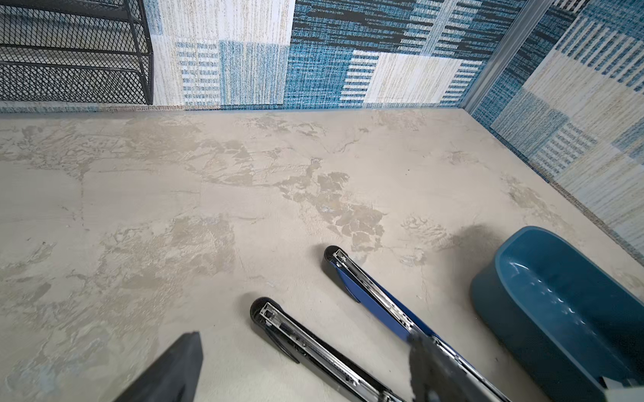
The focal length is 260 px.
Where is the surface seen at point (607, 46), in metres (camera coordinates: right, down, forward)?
(0.556, -0.283, 0.549)

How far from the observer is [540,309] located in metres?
0.374

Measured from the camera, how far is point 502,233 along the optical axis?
457 mm

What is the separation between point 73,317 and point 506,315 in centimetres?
44.9

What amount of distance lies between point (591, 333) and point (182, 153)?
620 millimetres

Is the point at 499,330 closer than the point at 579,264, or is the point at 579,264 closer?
the point at 499,330

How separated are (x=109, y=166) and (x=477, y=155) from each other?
700 mm

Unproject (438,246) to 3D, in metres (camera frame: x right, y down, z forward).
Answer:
(0.173, 0.063, 0.400)

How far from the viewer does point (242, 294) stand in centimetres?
27.8

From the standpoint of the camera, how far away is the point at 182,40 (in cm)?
40.6

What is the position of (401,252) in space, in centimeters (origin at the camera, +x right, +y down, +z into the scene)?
(11.1, 6.8, 37.4)

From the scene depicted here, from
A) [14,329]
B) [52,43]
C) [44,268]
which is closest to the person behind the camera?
[14,329]

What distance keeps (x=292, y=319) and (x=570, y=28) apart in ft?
2.607

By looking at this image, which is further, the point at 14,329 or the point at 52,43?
the point at 52,43

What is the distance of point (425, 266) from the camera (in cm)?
37.0

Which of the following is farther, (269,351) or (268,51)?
(268,51)

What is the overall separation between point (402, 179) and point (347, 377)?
12.97 inches

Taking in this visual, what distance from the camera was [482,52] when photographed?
687 millimetres

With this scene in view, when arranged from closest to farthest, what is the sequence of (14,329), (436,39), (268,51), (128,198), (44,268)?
(14,329), (44,268), (128,198), (268,51), (436,39)

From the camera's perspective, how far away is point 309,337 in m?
0.246

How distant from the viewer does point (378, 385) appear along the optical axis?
23.8 cm

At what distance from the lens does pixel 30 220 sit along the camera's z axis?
263 mm

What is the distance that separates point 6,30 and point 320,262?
504mm
